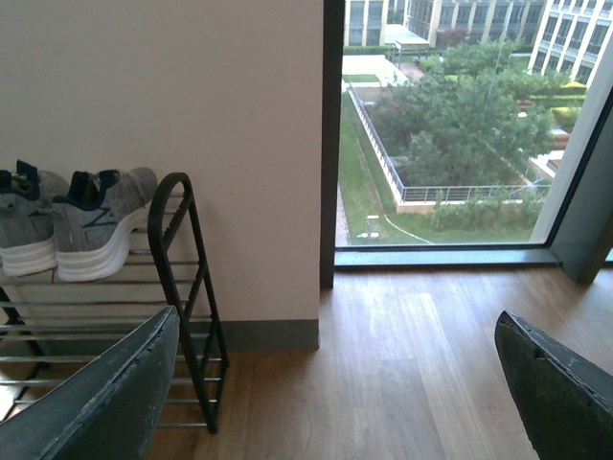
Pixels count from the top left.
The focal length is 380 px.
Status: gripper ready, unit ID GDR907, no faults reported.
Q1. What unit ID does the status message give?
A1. The unit ID is GDR907.

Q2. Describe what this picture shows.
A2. A pair of grey sneakers sits on a dark rack against a pale wall, beside a large window looking out on trees, grass and buildings, with dark gripper fingers at the bottom corners.

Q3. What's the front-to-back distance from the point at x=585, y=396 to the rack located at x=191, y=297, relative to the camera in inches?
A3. Estimated 23.7 inches.

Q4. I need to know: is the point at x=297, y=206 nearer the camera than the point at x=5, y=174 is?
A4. no

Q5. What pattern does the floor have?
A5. The floor has a wood-grain pattern with plank lines.

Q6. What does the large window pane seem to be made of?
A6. Clear glass

